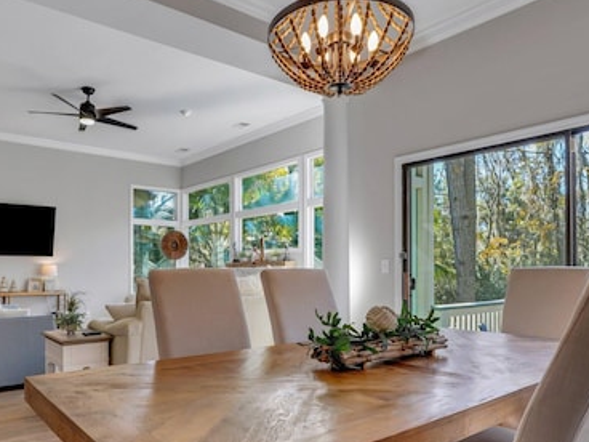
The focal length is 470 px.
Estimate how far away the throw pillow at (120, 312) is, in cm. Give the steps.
Opposite edges: (105, 311), (136, 309)
Actual size ≈ 27.1 cm
Size in pixels = √((136 - 105)² + (311 - 309)²) = 31 px
Distance = focal length × actual size / size in pixels = 470 × 27.1 / 31 = 410.9 cm
